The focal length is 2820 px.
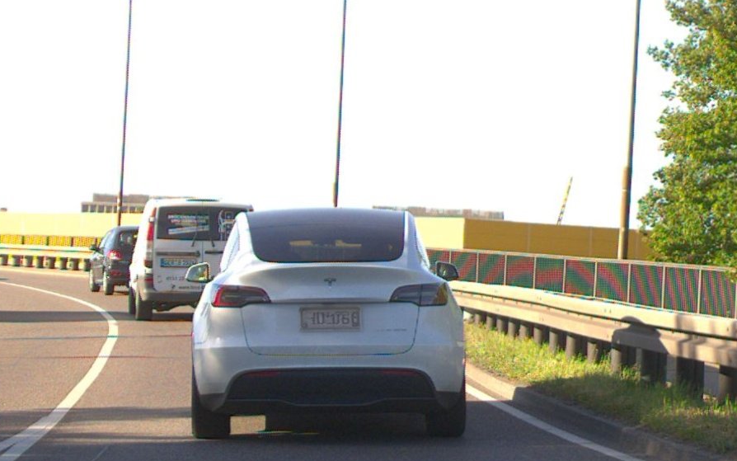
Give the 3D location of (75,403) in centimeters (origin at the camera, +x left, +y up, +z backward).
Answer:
(248, -146, -2396)

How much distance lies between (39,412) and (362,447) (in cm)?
462

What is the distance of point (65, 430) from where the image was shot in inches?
827

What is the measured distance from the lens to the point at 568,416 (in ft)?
72.1

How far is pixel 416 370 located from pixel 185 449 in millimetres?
1798

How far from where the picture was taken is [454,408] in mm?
18801

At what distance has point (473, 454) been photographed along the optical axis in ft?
61.0

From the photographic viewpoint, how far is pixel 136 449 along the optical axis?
1931 cm

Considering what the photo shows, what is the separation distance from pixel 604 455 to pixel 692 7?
84.4 feet

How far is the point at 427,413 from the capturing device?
18.7 meters

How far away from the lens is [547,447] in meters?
19.3

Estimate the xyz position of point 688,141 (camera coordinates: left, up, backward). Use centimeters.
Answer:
(-489, 135, -4302)

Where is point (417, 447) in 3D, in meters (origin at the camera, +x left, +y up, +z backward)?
(-0.34, -1.48, -19.37)

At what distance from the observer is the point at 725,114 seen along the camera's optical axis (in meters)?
42.3

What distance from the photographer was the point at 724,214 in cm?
4171

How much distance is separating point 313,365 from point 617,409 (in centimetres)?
315
